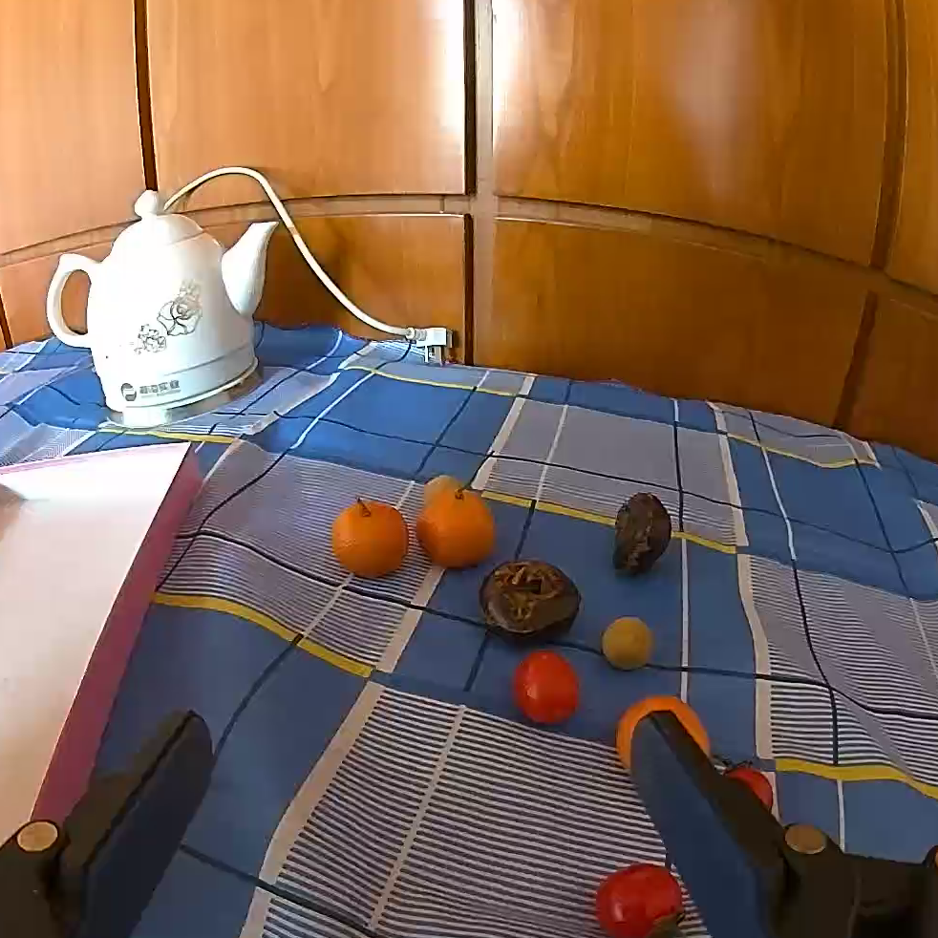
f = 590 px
Question: Sliding the white kettle toward the red tomato @ <641, 901>? Push it left or right, as the camera sees it?
A. left
B. right
Answer: B

Question: To separate the large orange @ <371, 539> from the white kettle by inserting the gripper between them, on which side of the large orange @ <371, 539> does it enter in the image, left or right?
A. left
B. right
Answer: A

Question: Of the statements the white kettle is nearer or the red tomato @ <641, 901> is nearer, regarding closeness to the lens, which one is an error?
A. the red tomato is nearer
B. the white kettle is nearer
Answer: B

Question: If this photo were turned upside down, which would then appear higher in it: the white kettle or the red tomato @ <641, 901>?
A. the red tomato
B. the white kettle
Answer: A

Question: To push the large orange @ <371, 539> closer to the red tomato @ <641, 901>, which way in the camera image should the gripper shove it, left or right?
A. right
B. left
Answer: A

Question: Consider two claims. First: the large orange @ <371, 539> is farther from the lens than the red tomato @ <641, 901>. Second: the red tomato @ <641, 901> is farther from the lens than the large orange @ <371, 539>. Which one is wrong, the second claim or the first claim?
A. the second claim
B. the first claim
Answer: A

